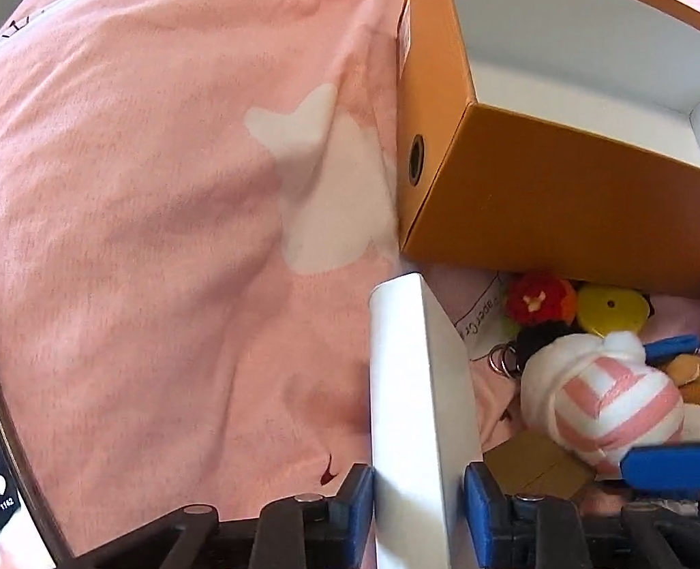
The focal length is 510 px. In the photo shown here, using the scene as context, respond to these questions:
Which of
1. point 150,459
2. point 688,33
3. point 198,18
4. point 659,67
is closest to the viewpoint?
point 150,459

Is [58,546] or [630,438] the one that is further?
[630,438]

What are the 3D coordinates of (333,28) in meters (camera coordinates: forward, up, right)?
(0.338, 0.187, -0.017)

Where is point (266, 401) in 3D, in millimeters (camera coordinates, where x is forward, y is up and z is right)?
(202, -47, -35)

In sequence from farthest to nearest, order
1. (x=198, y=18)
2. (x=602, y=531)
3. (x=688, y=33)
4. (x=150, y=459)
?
(x=688, y=33), (x=198, y=18), (x=150, y=459), (x=602, y=531)

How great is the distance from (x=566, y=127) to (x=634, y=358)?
12.7cm

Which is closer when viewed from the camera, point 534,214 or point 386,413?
point 386,413

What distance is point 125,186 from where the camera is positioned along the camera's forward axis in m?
0.17

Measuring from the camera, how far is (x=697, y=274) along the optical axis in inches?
10.91

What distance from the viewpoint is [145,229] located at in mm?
172

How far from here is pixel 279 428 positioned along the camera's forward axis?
0.642ft

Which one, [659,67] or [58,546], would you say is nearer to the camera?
[58,546]

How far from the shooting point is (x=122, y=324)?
155mm

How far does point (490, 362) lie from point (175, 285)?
0.643ft

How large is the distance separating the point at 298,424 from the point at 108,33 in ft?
0.67

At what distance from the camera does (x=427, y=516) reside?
12.0 cm

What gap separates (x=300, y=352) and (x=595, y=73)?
1.198 ft

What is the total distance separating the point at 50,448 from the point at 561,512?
0.14 m

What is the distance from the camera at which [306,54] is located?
1.007 feet

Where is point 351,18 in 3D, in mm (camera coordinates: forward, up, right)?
(348, 201, -5)

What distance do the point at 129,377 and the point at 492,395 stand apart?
0.21 m

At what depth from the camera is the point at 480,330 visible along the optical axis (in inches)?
11.87

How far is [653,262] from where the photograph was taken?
27.0cm
